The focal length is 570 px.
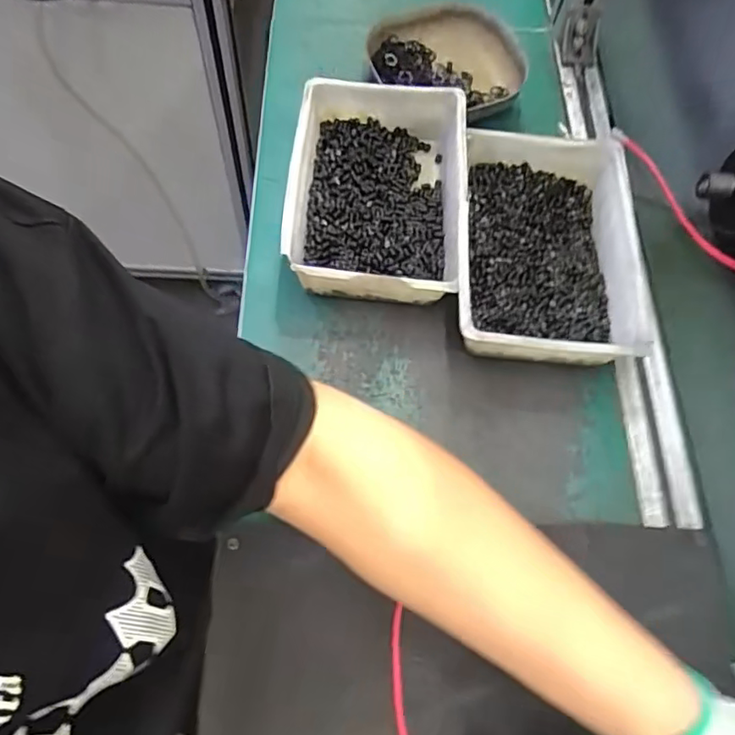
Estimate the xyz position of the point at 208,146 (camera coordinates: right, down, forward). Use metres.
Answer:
(-0.235, -0.327, 0.851)

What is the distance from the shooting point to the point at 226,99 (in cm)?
80.1

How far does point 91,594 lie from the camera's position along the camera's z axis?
0.230 m

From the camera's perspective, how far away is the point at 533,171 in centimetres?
50.7

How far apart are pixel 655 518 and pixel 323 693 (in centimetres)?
25.8

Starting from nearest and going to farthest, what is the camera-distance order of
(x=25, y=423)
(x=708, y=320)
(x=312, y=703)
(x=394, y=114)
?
(x=25, y=423) → (x=312, y=703) → (x=708, y=320) → (x=394, y=114)

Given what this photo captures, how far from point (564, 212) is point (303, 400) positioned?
33.4 centimetres

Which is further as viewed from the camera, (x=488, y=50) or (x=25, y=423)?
(x=488, y=50)

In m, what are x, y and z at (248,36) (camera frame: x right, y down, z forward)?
(-0.160, -0.444, 0.772)

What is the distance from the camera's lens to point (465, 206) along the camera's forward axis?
45.3 centimetres

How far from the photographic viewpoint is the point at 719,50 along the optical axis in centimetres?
60.6

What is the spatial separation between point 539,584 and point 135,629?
0.601 ft

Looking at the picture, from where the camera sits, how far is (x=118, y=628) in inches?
9.46

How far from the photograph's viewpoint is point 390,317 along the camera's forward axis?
1.535ft

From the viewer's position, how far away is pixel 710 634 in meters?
0.374

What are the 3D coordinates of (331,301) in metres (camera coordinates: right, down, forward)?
(-0.030, -0.054, 0.472)

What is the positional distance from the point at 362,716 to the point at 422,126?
0.472 m

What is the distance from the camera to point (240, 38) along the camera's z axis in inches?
30.39

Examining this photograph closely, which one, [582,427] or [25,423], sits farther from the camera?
[582,427]

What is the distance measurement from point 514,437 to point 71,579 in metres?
0.311

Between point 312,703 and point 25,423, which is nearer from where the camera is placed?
point 25,423

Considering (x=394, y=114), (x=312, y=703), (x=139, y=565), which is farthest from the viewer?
(x=394, y=114)

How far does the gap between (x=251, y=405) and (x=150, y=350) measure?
0.180 ft
